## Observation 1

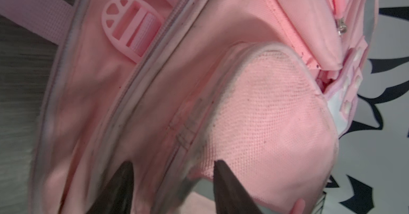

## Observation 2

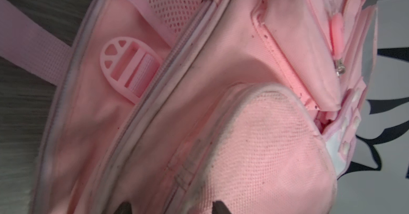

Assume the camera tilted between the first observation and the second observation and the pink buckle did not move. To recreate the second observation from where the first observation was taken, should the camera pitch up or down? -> Up.
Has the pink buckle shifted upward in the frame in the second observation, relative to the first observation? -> No.
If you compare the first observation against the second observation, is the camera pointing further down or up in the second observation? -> Up.
